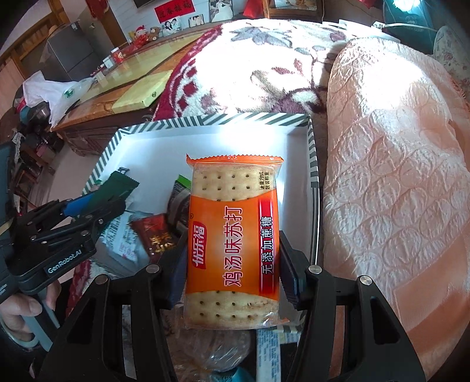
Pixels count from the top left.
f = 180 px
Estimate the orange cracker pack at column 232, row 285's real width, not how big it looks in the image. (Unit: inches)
Around 2.0 inches across.
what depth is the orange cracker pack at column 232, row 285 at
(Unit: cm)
The depth is 8.9 centimetres.
